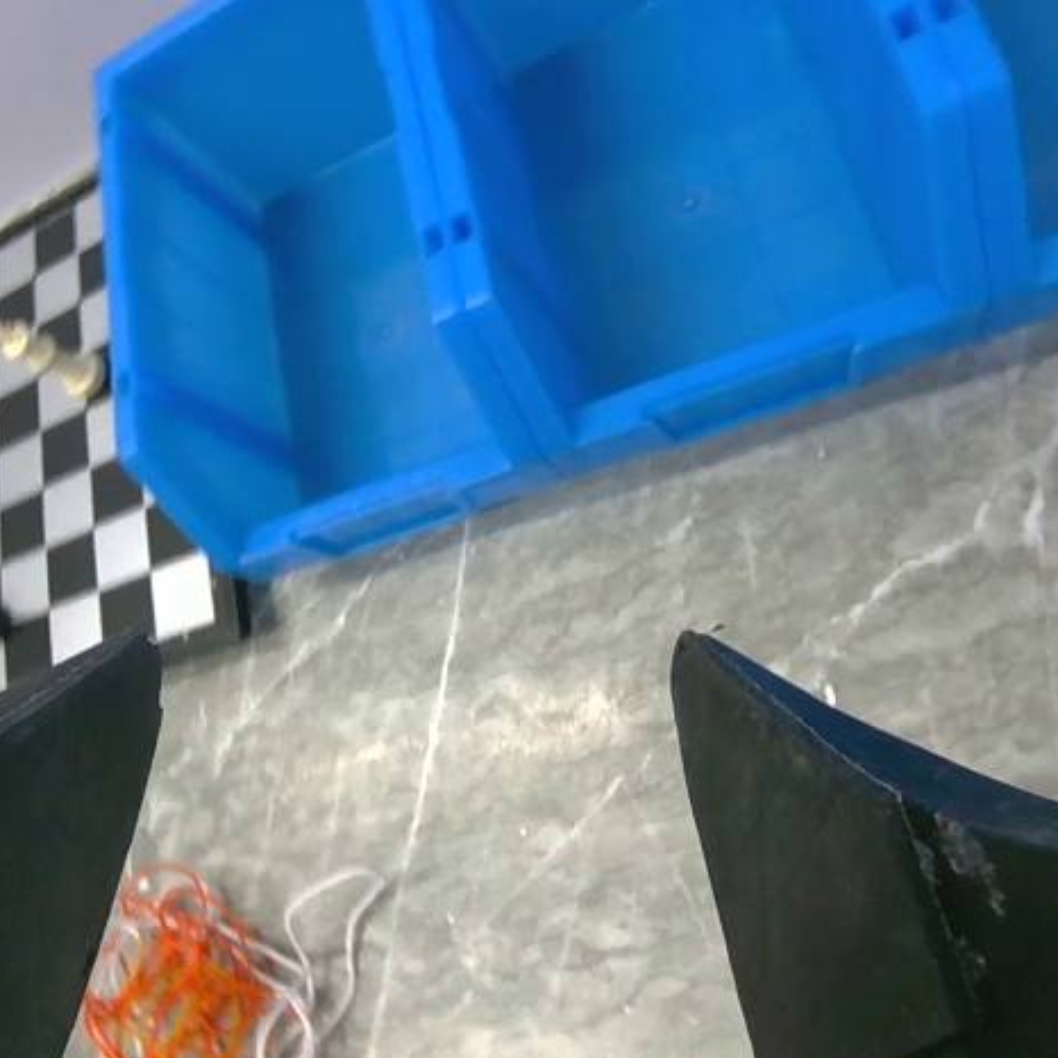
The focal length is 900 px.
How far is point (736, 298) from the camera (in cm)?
36.7
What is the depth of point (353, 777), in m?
0.398
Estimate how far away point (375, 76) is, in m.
0.430
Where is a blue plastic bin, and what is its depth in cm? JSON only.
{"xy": [709, 203], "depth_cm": 38.2}
